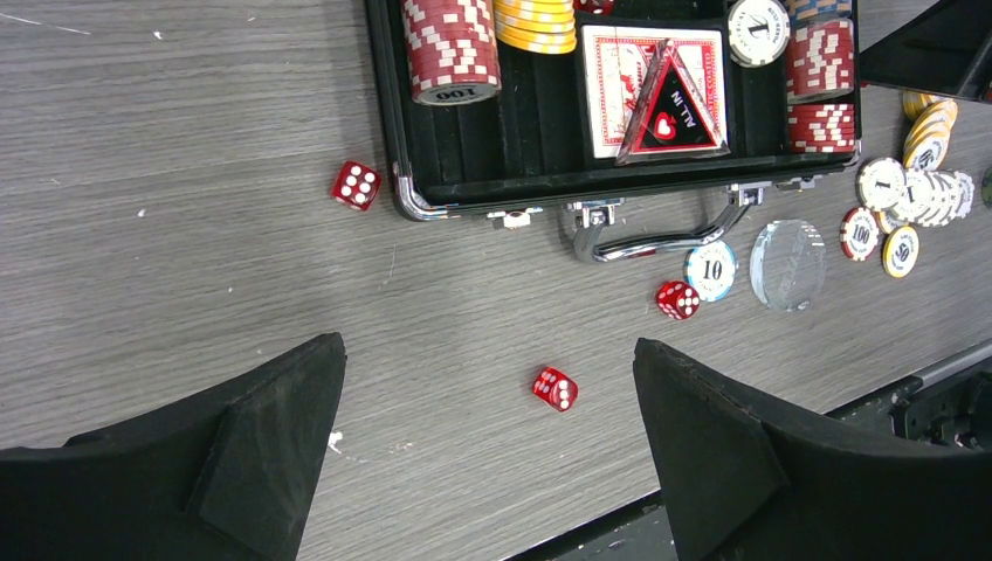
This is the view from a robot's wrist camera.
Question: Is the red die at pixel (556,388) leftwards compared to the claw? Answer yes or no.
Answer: No

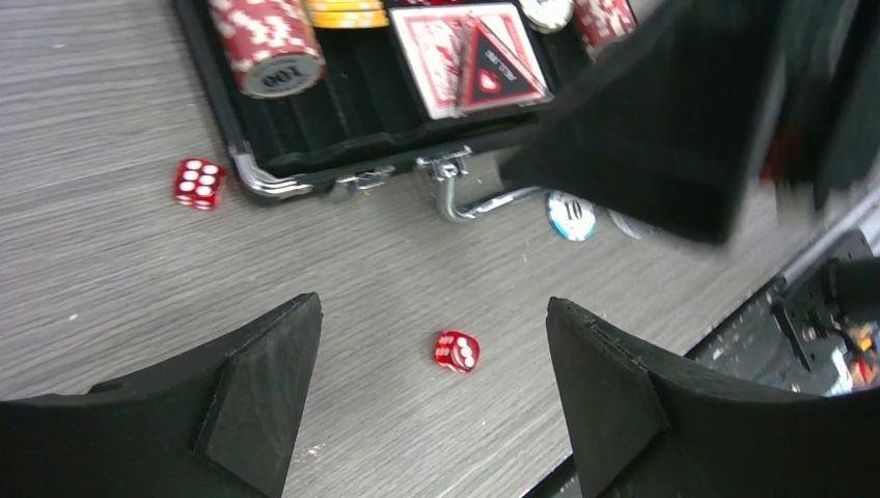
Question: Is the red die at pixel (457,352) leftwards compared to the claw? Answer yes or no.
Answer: No

